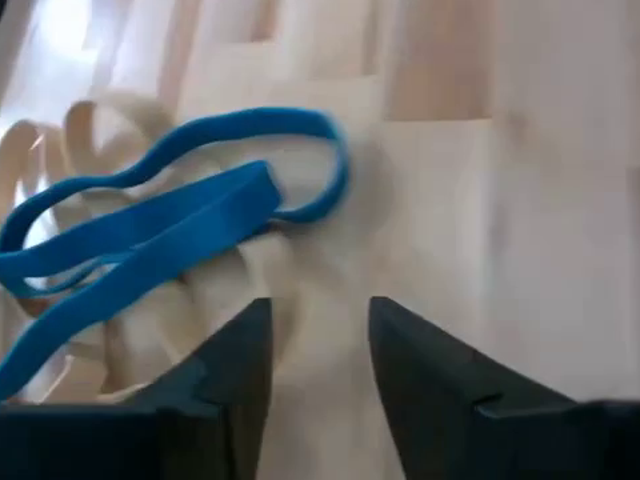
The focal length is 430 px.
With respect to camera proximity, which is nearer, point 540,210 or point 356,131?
point 540,210

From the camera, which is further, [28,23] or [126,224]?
[28,23]

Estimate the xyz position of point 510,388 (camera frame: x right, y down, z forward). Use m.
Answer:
(0.027, 0.021, 0.064)

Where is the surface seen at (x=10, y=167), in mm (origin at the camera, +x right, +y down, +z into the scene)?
(-151, -35, 197)

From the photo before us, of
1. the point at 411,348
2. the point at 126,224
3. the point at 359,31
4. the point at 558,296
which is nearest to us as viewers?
the point at 411,348

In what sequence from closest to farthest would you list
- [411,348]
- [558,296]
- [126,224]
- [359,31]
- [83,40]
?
[411,348] < [558,296] < [126,224] < [359,31] < [83,40]

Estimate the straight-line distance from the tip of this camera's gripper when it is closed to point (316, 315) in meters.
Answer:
0.046

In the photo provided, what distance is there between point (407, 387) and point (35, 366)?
0.141m

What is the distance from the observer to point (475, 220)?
153 mm

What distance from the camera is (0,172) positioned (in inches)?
7.68

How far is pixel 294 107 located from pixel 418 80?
0.050 meters

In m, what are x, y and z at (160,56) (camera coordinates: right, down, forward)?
(-0.080, -0.092, 0.210)

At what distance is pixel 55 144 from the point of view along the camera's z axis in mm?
200

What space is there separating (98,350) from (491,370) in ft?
0.482

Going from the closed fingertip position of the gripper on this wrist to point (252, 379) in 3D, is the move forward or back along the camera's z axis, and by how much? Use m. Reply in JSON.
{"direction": "back", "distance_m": 0.038}

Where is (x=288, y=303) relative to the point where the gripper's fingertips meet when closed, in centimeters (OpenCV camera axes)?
(-1.3, 0.3, 4.8)

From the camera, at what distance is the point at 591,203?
0.483 feet

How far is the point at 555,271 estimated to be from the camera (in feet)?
0.471

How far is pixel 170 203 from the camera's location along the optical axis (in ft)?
0.554

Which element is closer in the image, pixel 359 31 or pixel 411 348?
pixel 411 348

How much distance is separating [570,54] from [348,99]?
0.081 metres

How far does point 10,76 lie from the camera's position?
9.12 inches

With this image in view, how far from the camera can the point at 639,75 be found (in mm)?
156

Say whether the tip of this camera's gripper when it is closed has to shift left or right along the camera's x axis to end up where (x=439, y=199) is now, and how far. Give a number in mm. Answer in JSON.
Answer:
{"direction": "right", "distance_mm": 41}

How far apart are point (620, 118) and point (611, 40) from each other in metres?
0.032

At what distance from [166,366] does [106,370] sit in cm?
2.3

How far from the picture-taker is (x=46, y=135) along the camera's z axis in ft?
0.653
